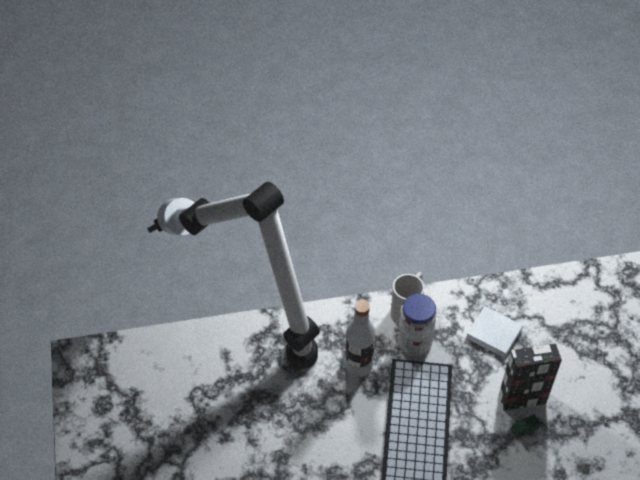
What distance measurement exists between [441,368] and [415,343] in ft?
0.261

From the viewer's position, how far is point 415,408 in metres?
2.212

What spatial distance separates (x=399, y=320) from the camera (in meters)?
2.264

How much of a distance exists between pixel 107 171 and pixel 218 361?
1.522 m

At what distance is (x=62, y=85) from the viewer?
3.893 m

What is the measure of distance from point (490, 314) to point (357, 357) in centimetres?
33.7

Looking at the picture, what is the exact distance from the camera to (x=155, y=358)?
2304mm

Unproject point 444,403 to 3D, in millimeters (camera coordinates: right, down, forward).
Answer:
(261, 342, 2219)

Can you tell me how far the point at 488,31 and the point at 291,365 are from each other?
2.194 meters

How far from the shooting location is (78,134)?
3.747 m

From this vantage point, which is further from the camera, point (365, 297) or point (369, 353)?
point (365, 297)

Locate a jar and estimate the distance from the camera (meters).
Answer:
(416,324), 2.206 meters

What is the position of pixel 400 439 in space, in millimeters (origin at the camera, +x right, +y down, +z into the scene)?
(165, 409, 2169)

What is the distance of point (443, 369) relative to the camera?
7.440ft

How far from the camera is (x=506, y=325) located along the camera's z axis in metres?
2.329

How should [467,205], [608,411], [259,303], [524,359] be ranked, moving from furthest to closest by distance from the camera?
[467,205] > [259,303] > [608,411] > [524,359]

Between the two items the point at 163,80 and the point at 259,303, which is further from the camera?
the point at 163,80

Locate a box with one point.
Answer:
[529, 376]

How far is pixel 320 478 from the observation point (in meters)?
2.136
